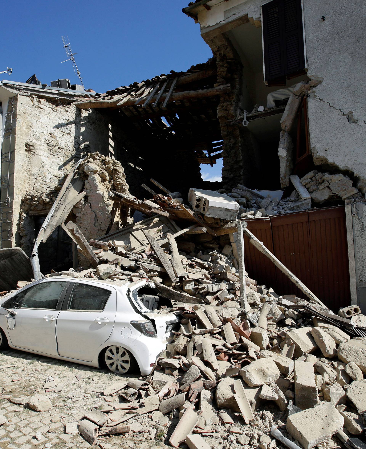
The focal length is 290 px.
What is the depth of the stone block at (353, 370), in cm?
393.6
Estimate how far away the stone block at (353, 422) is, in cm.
312.9
